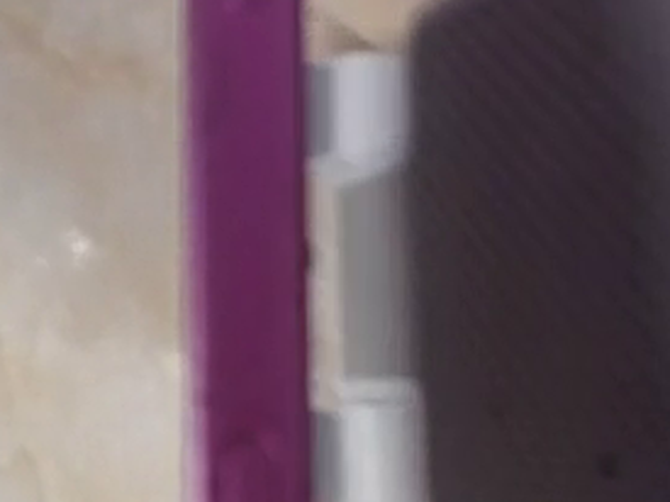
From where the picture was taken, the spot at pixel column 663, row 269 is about 0.107 m away.
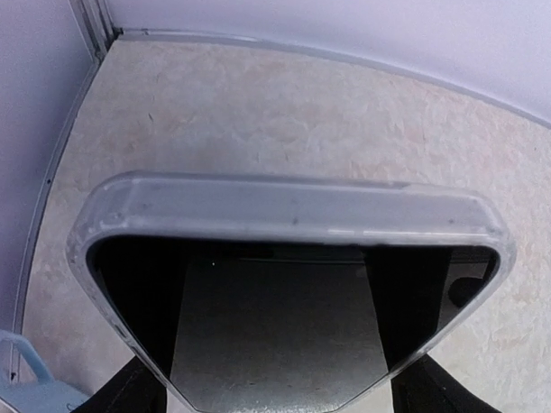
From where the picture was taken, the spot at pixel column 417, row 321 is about 0.060 m away.
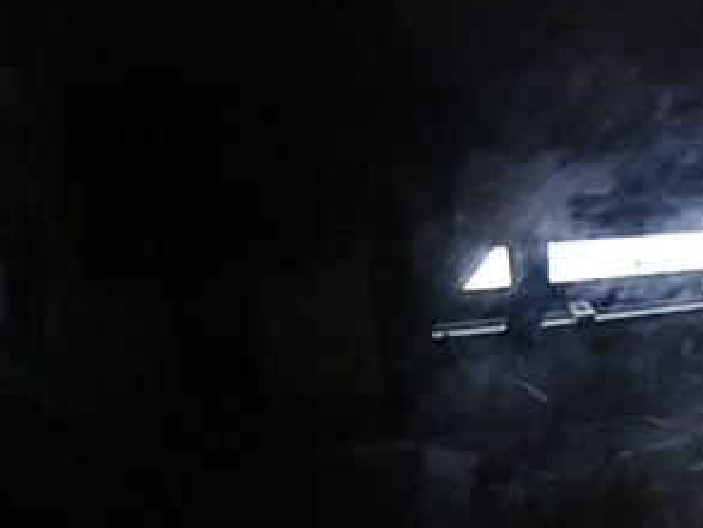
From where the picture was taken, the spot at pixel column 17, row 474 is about 0.054 m away.
